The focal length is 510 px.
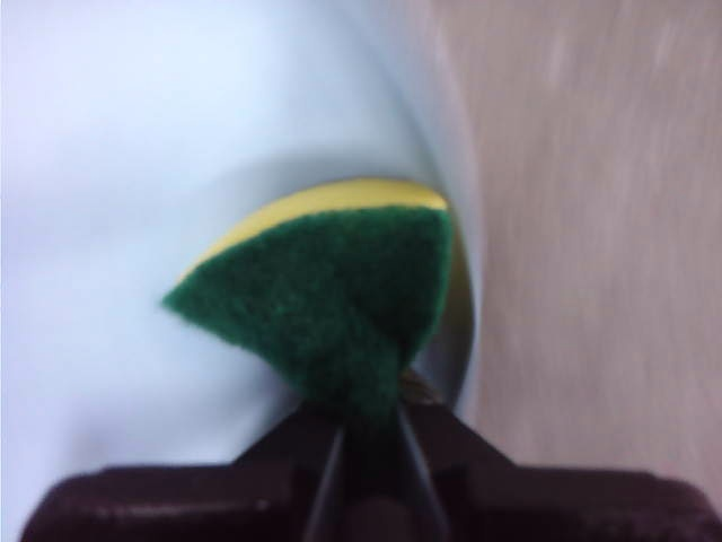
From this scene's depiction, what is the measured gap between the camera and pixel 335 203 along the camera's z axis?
0.192m

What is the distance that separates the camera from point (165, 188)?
0.240 metres

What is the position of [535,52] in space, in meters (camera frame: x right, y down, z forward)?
(0.103, -0.135, 0.318)

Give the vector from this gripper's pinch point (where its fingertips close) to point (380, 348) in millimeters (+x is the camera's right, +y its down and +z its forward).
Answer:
(2, -9, -24)

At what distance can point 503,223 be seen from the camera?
29.0 cm

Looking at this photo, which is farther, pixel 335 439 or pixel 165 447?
pixel 165 447

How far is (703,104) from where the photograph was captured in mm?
347

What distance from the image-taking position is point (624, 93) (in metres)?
0.331

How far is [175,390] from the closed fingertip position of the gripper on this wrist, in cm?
13.0

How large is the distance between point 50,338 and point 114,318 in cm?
2.6

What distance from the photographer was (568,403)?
0.914ft

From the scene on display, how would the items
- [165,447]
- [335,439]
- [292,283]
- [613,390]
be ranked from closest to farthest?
[335,439] → [292,283] → [165,447] → [613,390]

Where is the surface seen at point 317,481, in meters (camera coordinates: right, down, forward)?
(-0.008, 0.030, 0.073)

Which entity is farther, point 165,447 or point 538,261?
point 538,261

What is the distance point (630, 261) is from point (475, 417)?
137 millimetres

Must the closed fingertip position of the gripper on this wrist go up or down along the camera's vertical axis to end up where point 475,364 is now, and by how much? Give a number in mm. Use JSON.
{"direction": "down", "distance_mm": 24}

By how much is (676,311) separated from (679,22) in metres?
0.206

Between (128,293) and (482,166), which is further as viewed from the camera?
(482,166)

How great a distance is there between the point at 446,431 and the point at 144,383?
0.174 m

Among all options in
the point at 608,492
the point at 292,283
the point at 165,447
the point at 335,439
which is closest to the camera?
the point at 608,492

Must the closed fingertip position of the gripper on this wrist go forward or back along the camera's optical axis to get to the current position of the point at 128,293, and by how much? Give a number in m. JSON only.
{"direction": "forward", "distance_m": 0.097}

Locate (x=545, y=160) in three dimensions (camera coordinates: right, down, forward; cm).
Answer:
(10.5, -6.5, 30.5)

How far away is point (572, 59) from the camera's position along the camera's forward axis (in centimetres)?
32.5

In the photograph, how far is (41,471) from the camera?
0.683 feet

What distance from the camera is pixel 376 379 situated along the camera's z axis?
10.4cm

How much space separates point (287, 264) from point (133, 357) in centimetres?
13.6

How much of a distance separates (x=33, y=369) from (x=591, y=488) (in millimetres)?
232
